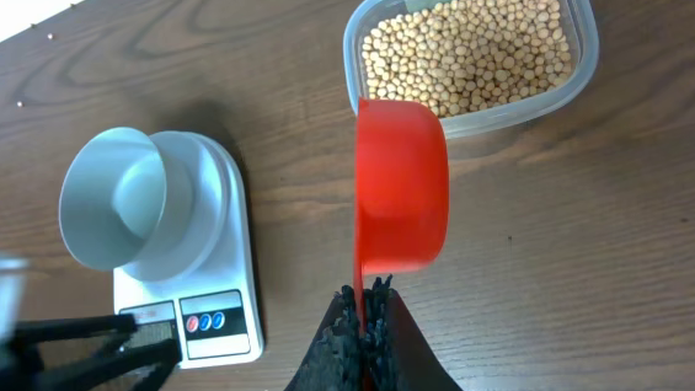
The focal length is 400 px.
### How far is pixel (x=115, y=260) from me, looking through this camera?
About 34.2 cm from the camera.

### How far is pixel (x=455, y=5) from me, looking through this camera?
About 28.5 cm from the camera.

### How far is pixel (x=224, y=101) from me, looking through this camera?
About 41.1 cm from the camera.

